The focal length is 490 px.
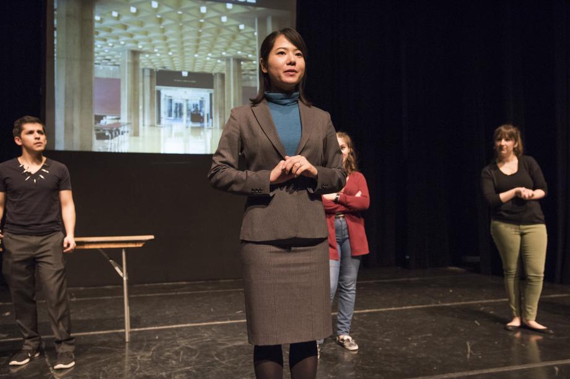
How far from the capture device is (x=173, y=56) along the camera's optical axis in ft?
17.2

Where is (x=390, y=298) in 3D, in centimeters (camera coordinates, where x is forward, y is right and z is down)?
(466, 100, 103)

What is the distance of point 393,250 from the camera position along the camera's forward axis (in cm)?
656

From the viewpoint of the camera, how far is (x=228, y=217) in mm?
5727

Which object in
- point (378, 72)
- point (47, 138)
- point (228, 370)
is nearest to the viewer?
point (228, 370)

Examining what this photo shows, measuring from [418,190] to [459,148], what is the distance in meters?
0.83

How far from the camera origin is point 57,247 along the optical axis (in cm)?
293

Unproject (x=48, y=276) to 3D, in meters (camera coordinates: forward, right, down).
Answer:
(2.88, -1.39, 0.51)

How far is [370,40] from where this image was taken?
6363mm

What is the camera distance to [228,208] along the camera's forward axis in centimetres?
571

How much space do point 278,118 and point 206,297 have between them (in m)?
3.54

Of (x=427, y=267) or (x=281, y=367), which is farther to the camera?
(x=427, y=267)

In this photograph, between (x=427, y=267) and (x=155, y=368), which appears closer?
(x=155, y=368)

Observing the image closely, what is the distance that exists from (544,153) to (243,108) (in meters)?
5.04

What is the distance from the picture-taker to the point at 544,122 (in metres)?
5.52

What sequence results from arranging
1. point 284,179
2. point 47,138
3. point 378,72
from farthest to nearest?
point 378,72 → point 47,138 → point 284,179

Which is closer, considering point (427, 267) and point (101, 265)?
point (101, 265)

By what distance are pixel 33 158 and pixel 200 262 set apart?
293 centimetres

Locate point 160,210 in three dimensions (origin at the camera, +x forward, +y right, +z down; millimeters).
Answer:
(5496, -1387, 235)

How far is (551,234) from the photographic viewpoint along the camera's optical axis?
548 cm

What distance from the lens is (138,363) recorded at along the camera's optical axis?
288 centimetres

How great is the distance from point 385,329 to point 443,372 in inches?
34.9

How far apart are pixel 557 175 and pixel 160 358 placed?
14.8 feet
